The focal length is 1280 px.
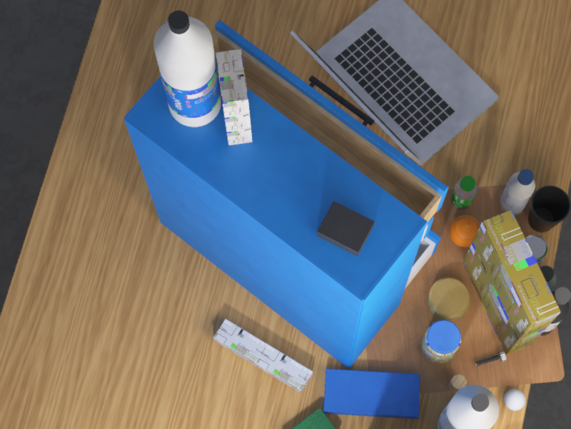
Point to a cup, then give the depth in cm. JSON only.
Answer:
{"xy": [548, 208], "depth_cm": 268.3}

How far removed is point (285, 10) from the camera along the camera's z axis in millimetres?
2835

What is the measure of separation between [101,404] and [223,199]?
0.67 m

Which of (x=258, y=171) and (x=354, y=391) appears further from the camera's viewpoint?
(x=354, y=391)

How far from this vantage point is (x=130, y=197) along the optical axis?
8.890 ft

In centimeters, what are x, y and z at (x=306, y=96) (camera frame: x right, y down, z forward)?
(3.6, -19.9, 216.6)

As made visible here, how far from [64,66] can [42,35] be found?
119 millimetres

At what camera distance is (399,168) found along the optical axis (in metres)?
2.13

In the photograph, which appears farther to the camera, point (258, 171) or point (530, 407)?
point (530, 407)

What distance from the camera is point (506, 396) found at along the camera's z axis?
2.55 m

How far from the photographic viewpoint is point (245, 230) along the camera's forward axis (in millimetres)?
2192

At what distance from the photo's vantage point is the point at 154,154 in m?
2.19

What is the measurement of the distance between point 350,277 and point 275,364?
57.2 cm

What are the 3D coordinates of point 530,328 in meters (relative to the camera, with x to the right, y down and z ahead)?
(0.454, 0.211, 2.378)

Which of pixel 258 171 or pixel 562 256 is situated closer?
pixel 258 171

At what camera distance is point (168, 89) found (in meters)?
2.00

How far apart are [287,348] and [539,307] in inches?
21.53

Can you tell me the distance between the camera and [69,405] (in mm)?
2581
